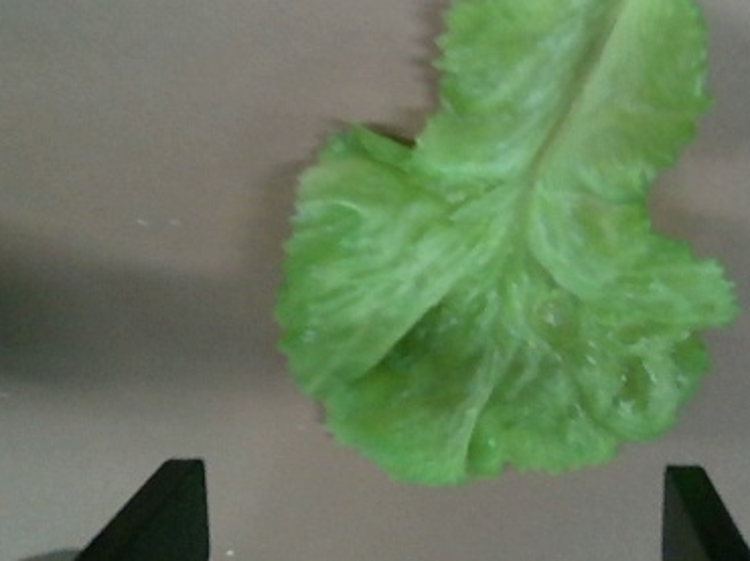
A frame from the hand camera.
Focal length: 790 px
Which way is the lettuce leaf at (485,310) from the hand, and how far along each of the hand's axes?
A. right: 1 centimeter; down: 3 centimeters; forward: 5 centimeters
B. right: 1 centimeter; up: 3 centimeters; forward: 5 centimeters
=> B
